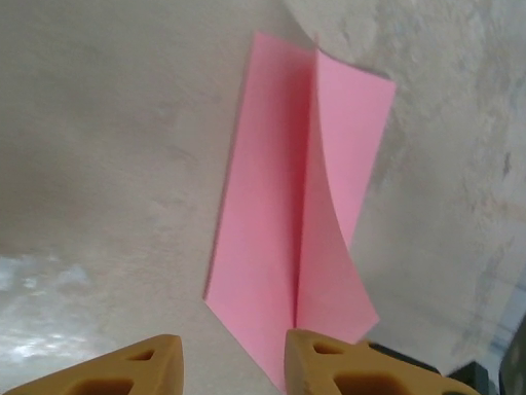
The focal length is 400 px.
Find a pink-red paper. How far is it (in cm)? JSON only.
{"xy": [314, 112], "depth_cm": 16.6}
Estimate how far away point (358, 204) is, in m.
0.213
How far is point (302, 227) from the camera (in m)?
0.187
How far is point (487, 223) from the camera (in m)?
0.403
